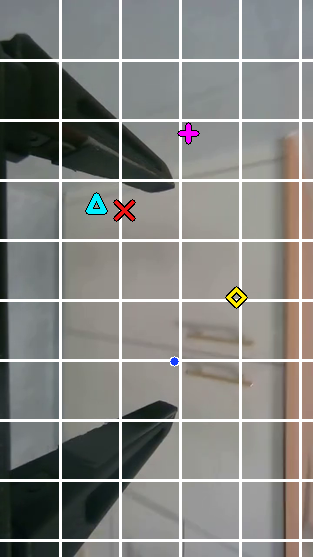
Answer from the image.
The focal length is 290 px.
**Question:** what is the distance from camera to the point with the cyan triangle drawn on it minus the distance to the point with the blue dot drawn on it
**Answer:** 127 mm

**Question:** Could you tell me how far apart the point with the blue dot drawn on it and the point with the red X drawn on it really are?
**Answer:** 414 mm

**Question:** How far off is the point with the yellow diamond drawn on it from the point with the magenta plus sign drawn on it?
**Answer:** 338 mm

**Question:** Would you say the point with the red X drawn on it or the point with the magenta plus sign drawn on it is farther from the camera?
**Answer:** The point with the red X drawn on it

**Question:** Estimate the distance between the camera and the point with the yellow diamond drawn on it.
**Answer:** 598 mm

